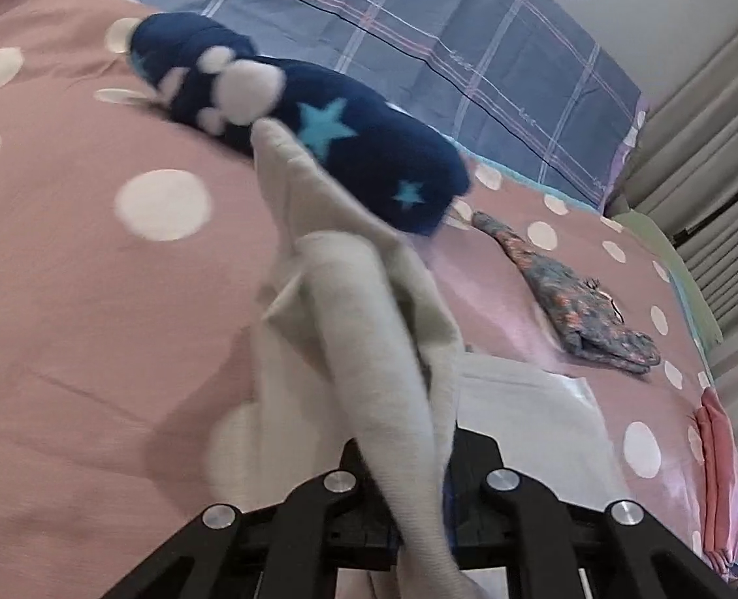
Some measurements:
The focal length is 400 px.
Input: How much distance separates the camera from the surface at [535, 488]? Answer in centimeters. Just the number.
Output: 7.4
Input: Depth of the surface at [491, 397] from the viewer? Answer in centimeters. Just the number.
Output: 31.0
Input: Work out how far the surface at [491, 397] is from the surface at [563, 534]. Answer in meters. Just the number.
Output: 0.261
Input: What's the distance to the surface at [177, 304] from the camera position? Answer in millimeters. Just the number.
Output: 221
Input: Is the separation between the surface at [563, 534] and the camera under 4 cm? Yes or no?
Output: no
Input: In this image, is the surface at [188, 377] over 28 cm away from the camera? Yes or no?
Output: no
